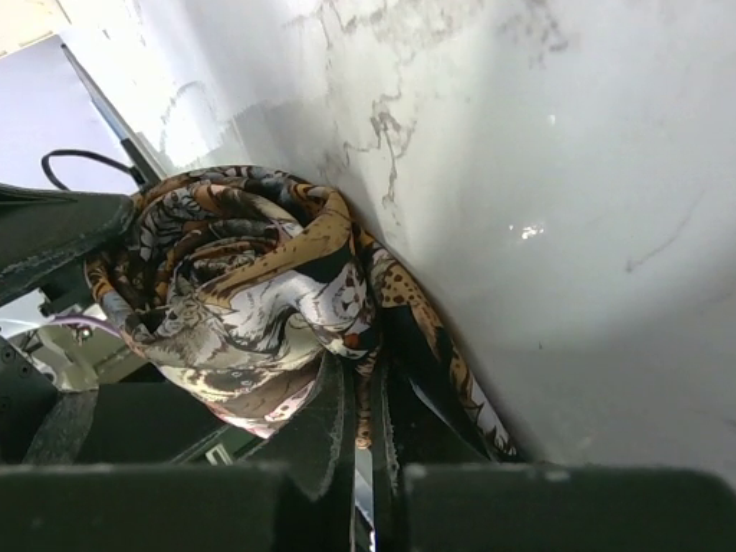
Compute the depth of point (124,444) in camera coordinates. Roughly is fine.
~0.20 m.
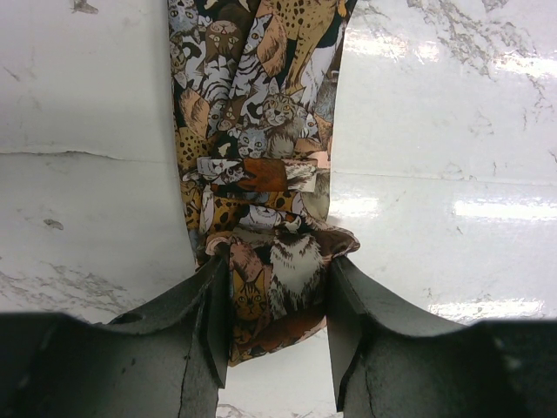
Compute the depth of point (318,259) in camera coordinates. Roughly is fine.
~0.12 m.
